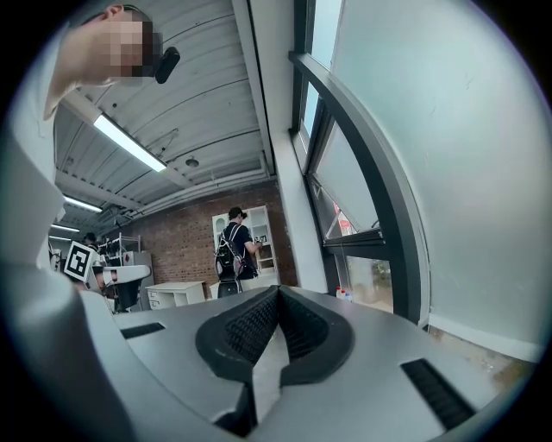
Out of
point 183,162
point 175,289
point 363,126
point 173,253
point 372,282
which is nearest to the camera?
point 363,126

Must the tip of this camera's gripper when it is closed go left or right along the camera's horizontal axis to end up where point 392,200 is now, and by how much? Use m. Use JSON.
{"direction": "right", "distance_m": 0.359}

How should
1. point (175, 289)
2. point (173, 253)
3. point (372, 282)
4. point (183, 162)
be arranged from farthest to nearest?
point (173, 253) > point (183, 162) > point (175, 289) > point (372, 282)

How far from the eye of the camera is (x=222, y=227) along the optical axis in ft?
7.264

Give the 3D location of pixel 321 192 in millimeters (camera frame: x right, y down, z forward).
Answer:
(446, -309, 1294)

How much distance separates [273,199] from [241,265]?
1593mm

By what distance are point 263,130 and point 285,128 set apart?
1.070ft

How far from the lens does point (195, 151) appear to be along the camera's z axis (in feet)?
6.137

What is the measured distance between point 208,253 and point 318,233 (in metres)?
2.273

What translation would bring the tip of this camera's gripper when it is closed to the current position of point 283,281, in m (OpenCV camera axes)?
(0.101, 1.064, 2.189)

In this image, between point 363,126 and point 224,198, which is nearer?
point 363,126

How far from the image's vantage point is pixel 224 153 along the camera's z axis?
84.14 inches

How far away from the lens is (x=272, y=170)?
265.1 cm

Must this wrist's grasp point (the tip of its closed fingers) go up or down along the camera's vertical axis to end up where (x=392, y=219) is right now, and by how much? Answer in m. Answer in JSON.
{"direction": "up", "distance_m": 0.060}

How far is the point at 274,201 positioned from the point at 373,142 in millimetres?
2267

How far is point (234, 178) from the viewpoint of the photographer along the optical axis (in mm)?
2293

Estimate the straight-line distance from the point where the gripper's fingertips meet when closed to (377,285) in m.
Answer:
0.886

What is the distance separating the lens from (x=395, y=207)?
317mm

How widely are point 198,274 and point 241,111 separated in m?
3.015

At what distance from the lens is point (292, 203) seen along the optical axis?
1349 mm

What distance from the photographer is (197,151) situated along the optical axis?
6.229ft

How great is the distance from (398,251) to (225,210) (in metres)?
2.761

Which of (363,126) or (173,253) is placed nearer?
(363,126)

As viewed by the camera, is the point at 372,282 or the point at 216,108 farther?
the point at 216,108

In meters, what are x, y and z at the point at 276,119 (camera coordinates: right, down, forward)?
(-0.023, -1.263, 1.366)

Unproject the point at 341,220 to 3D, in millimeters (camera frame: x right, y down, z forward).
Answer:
(635, -13, 1222)

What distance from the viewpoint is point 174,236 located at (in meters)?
2.582
